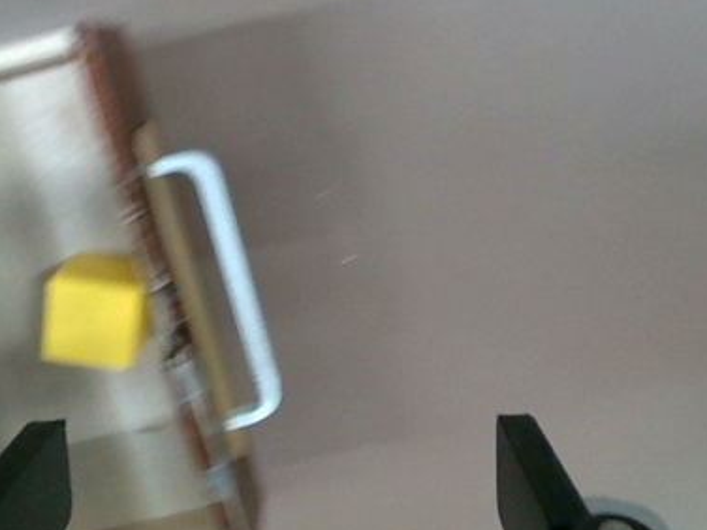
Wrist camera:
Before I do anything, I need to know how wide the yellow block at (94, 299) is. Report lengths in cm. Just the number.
5.9
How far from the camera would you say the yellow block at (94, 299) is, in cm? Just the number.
40.5
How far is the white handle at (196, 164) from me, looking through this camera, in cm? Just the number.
41.9
